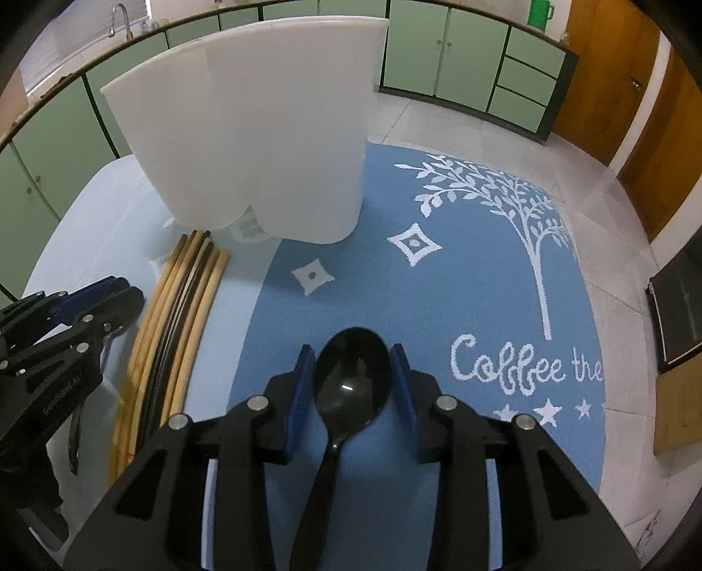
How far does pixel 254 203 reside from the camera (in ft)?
0.465

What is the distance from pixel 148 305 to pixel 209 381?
0.071 meters

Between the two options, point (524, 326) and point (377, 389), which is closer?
point (377, 389)

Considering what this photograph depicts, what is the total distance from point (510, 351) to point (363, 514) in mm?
111

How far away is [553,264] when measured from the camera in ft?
0.513

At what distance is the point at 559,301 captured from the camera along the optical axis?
141mm

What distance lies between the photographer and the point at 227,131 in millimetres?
97

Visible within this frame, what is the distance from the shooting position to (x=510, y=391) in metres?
0.115

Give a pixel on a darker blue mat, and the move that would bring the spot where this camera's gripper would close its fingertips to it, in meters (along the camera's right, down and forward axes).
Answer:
[461,286], offset (0.061, -0.037, 0.016)

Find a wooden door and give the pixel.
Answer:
[658, 114]

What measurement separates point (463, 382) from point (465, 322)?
0.108 ft

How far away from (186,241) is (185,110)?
0.312 feet

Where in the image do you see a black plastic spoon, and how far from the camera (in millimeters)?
[352,384], 109 millimeters

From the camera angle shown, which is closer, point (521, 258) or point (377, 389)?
point (377, 389)

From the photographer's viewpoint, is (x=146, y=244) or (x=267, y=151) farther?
(x=146, y=244)

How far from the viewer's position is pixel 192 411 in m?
0.107

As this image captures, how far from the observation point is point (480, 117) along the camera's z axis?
1373mm

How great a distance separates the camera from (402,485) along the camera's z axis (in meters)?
0.095

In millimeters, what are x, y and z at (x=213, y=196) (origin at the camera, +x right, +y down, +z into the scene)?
(-84, -54, 141)

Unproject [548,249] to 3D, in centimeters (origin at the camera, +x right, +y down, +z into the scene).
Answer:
(14.9, -2.9, 16.3)
